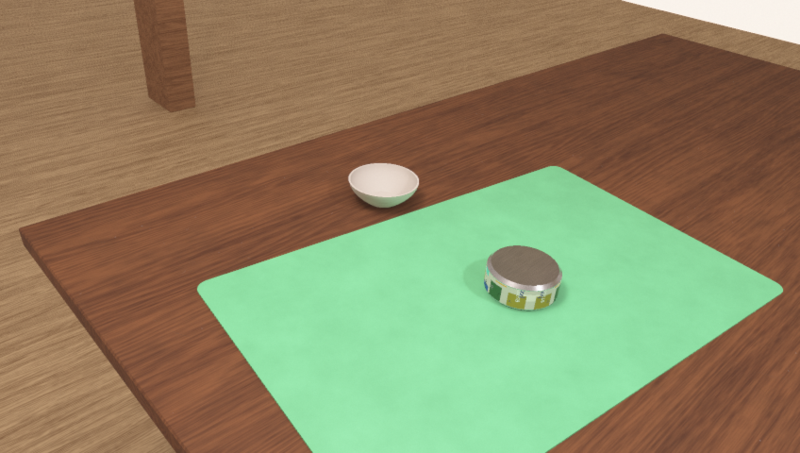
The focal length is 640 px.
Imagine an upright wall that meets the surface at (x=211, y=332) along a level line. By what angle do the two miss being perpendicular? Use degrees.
0
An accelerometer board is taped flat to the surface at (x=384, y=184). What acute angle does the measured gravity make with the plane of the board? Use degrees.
49
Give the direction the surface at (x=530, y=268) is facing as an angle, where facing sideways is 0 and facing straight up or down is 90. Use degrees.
90
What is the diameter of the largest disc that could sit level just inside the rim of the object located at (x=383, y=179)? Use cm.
9.2
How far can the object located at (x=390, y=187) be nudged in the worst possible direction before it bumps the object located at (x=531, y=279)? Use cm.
16.0
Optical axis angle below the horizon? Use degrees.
32
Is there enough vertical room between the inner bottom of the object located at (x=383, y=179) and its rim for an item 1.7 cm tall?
Yes
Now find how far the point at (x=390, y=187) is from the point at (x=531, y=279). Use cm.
29.2
